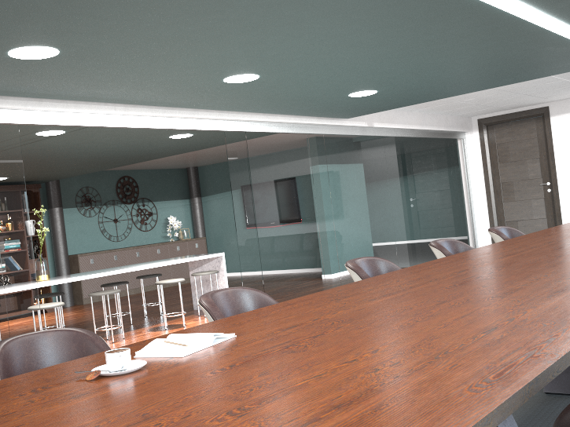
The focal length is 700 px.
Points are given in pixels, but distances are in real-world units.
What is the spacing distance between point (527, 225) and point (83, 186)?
23.8 ft

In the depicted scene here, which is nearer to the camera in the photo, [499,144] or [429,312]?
[429,312]

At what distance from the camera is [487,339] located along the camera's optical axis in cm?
172

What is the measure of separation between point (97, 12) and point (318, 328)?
5.72ft

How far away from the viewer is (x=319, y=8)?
10.9 feet

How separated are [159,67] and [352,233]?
4014 millimetres

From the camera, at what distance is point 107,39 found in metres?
3.44

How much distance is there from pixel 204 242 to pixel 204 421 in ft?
40.5

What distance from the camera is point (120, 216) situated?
41.0ft

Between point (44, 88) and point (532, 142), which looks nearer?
point (44, 88)

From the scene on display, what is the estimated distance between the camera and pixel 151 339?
7.68 feet

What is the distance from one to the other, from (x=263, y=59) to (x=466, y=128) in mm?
6577

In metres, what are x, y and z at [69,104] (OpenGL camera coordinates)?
(-1.50, 0.76, -4.85)

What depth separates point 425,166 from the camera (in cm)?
927

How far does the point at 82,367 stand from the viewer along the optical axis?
1.97 m

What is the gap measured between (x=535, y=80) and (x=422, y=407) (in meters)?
6.97

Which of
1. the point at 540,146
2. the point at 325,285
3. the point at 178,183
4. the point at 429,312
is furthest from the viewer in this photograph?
the point at 178,183

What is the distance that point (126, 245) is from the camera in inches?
495

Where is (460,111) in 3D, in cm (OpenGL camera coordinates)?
(238, 139, -948)

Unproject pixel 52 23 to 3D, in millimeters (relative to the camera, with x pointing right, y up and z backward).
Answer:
(-1027, 842, -3078)

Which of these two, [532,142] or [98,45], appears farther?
[532,142]

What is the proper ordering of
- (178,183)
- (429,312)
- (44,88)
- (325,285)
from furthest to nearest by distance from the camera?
(178,183)
(325,285)
(44,88)
(429,312)

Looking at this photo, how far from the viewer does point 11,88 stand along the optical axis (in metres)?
4.25
